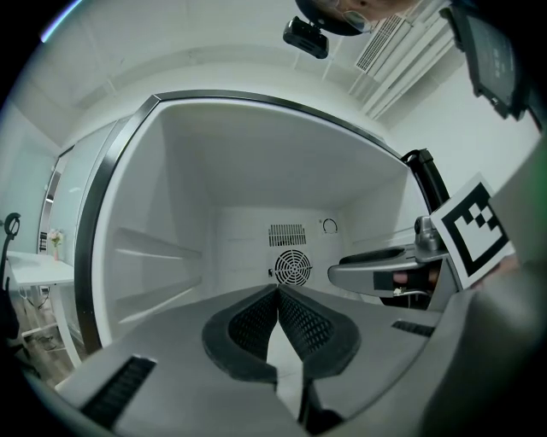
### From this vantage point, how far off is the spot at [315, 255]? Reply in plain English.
It's 0.286 metres away.

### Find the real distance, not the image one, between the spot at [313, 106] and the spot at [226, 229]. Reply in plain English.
They're about 1.554 metres apart.

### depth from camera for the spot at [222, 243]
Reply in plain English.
Maybe 0.246 metres.

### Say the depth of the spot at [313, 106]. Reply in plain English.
I'd say 1.079 metres.

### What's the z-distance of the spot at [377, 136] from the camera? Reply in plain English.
Roughly 1.234 metres from the viewpoint.

